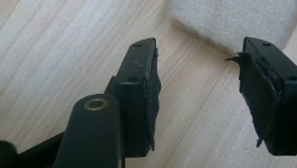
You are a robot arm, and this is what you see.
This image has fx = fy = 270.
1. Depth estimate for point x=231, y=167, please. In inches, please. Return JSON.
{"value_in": 6}
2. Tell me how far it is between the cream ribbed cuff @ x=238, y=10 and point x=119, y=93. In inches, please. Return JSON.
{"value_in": 4}
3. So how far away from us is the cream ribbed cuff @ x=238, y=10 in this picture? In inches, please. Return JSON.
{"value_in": 6}
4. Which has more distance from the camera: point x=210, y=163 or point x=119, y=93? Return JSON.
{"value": "point x=210, y=163"}
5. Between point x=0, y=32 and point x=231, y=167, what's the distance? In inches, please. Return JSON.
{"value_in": 6}
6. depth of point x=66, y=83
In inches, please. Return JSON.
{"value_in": 7}
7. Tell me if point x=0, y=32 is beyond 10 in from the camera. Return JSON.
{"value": false}
